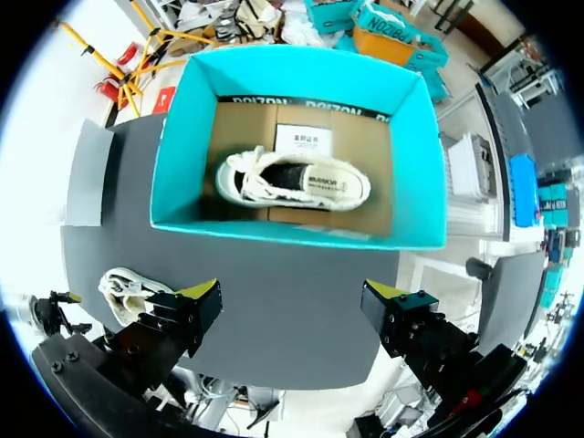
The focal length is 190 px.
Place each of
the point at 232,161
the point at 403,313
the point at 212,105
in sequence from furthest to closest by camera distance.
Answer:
1. the point at 212,105
2. the point at 232,161
3. the point at 403,313

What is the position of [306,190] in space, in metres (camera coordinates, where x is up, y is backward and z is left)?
(0.037, -0.265, -0.017)

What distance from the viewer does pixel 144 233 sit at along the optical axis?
0.352 meters

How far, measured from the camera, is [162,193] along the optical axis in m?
0.221

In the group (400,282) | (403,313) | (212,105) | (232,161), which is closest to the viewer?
(403,313)

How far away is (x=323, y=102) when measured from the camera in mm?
335

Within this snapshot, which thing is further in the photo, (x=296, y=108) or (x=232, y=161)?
(x=296, y=108)

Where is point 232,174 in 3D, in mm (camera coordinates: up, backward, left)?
(68, -297, 99)

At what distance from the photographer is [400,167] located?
0.330m

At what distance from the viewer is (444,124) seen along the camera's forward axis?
1069 mm

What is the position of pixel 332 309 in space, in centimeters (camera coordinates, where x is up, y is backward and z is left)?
(-18.9, -35.4, -7.9)

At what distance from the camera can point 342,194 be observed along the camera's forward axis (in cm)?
31.7

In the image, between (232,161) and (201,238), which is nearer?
(232,161)

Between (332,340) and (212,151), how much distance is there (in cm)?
47.7

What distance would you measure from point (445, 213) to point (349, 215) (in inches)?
7.22

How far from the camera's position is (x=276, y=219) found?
357 mm

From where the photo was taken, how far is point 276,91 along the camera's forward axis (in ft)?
1.041

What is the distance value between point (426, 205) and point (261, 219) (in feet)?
0.950

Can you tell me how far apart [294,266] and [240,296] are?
12.5cm

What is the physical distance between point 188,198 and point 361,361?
524 millimetres

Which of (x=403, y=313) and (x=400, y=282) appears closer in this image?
(x=403, y=313)

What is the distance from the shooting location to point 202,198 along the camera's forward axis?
1.148 feet

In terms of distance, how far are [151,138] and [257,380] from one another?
665mm
